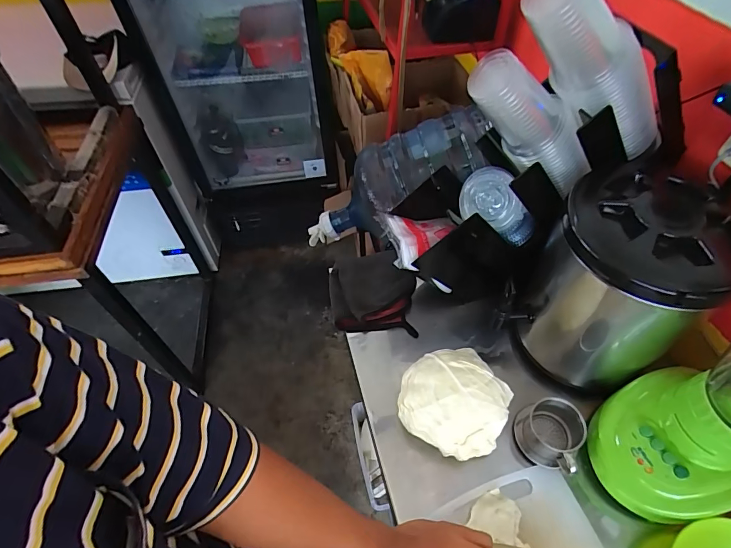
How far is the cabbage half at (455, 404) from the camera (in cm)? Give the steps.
Edges: (397, 398), (512, 398)
True size: about 16.6 cm
Size in the image = 512 - 397 = 115 px
Focal length: about 400 px
Distance = focal length * true size / size in the image = 400 * 16.6 / 115 = 57.7 cm
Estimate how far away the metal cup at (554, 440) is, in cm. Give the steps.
Edges: (549, 397), (549, 467)
True size: about 10.0 cm
Size in the image = 467 - 397 = 70 px
Distance = focal length * true size / size in the image = 400 * 10.0 / 70 = 57.1 cm
